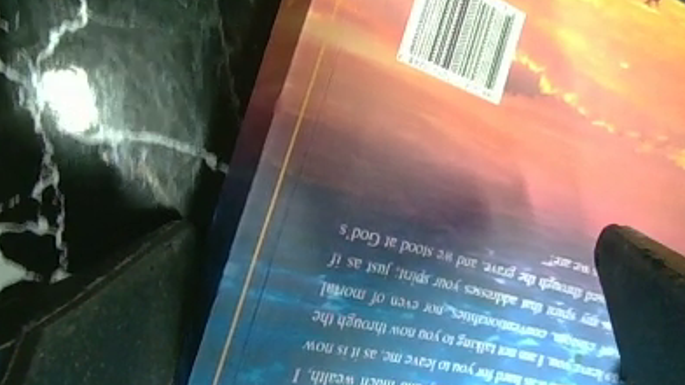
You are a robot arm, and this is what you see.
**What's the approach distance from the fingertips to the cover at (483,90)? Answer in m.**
0.033 meters

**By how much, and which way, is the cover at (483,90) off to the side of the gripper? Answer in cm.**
Right: 1.8 centimeters

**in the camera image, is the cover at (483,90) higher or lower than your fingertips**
Higher

